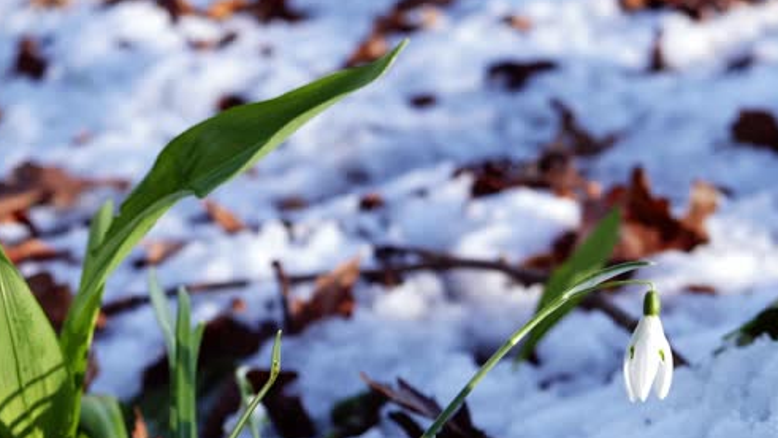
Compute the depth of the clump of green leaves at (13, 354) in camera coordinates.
38.2 cm
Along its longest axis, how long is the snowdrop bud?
2.2 cm
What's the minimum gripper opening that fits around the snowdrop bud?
0.9 cm
